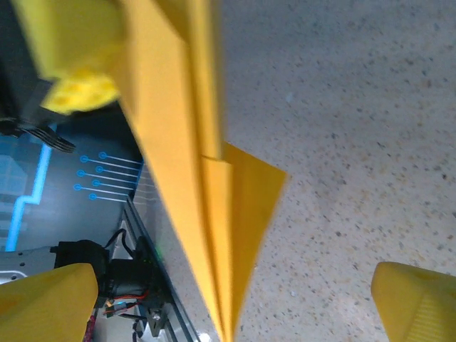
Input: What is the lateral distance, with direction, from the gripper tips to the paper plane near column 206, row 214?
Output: 0.011 metres to the left
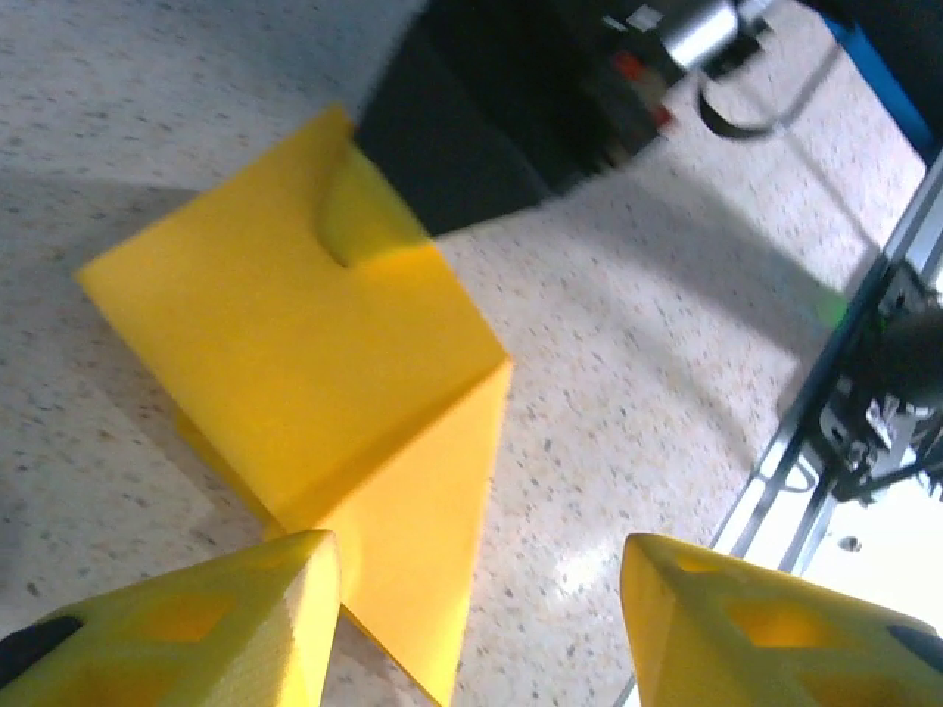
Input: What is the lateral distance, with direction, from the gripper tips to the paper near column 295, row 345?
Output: 0.058 metres to the left
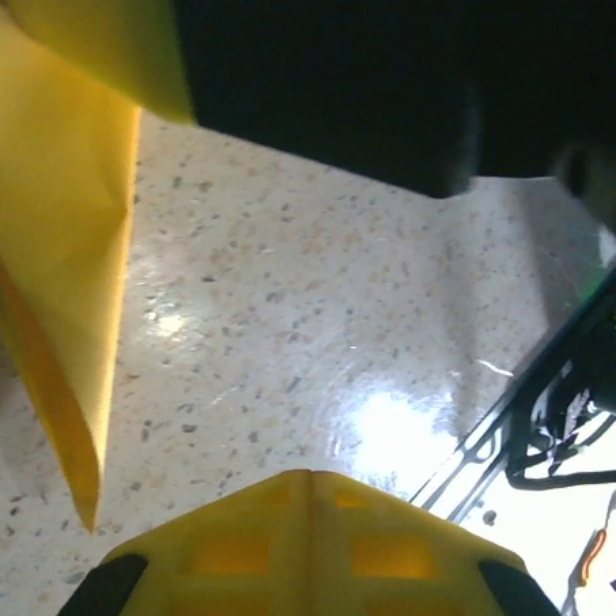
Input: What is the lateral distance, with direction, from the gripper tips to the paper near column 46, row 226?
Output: 0.044 metres to the left
